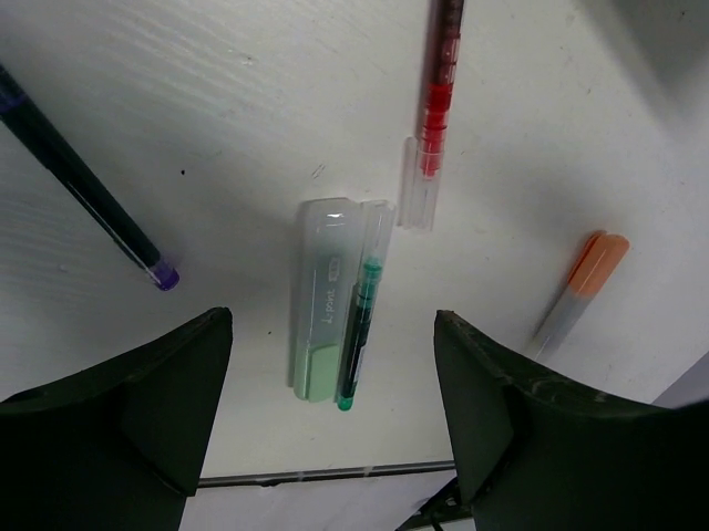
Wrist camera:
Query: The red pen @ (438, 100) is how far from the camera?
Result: 6.6 inches
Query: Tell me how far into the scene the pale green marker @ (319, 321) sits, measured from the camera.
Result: 8.7 inches
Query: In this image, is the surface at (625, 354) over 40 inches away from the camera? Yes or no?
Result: No
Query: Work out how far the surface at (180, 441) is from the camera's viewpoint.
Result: 4.1 inches
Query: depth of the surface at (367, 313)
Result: 8.8 inches
